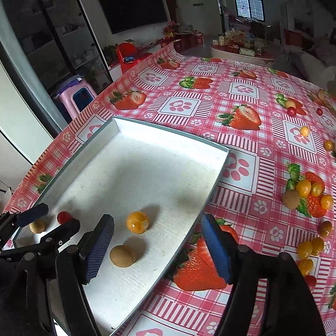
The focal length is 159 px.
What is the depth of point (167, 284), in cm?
13.9
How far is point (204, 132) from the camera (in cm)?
24.4
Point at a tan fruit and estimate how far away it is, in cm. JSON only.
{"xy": [122, 256], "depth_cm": 14.1}
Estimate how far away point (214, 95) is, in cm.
30.3
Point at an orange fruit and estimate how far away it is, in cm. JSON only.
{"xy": [137, 222], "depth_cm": 15.8}
